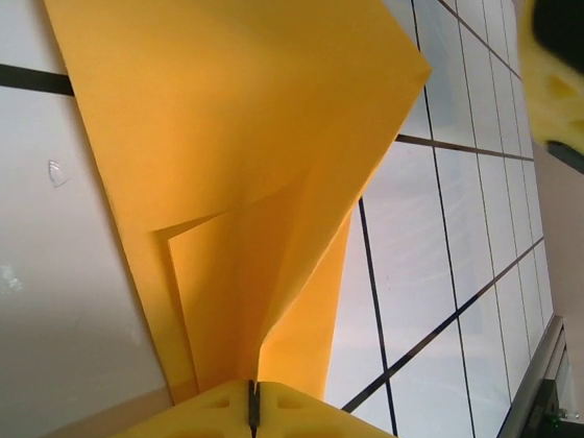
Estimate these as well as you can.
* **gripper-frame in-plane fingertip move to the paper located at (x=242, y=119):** 0.1 inches left / 2.1 inches up
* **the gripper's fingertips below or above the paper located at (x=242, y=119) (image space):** below
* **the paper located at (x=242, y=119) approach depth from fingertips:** 2.1 inches
